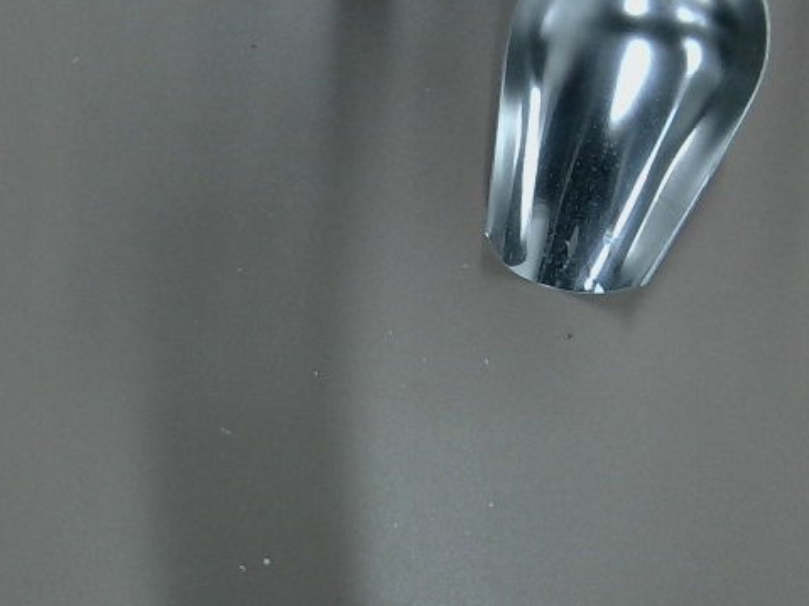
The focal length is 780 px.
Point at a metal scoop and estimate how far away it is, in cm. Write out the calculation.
Pixel: (634, 70)
Endpoints: (506, 70), (748, 103)
Size in the image = √((748 - 506)² + (103 - 70)²) = 244 px
True size ≈ 9.4 cm
Depth = focal length × true size / size in the image = 780 × 9.4 / 244 = 30.0 cm
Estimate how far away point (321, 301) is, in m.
0.343
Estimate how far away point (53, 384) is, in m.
0.346
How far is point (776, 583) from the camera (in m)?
0.343
